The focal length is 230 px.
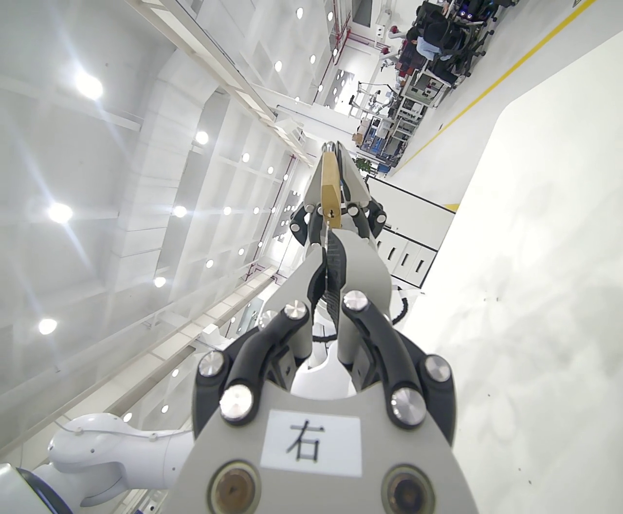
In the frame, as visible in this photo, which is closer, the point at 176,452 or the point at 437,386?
the point at 437,386

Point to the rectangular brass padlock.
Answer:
(329,187)

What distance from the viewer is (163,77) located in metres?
3.136

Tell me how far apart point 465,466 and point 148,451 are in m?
0.493

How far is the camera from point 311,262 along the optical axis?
0.430 feet

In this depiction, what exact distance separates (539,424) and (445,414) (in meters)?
0.221

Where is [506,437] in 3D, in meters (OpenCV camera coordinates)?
(0.192, 0.193, 0.203)

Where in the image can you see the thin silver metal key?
(329, 227)

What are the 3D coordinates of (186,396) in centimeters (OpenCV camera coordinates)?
(-329.2, 411.3, 582.4)

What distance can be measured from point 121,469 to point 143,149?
3980 mm

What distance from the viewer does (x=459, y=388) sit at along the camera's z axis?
299mm

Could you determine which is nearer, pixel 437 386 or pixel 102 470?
pixel 437 386

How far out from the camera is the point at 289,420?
66 mm

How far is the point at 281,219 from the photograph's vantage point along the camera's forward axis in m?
8.071

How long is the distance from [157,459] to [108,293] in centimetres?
477.8

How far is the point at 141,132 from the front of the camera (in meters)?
3.216

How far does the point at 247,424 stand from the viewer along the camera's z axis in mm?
65

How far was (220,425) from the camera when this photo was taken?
65 millimetres
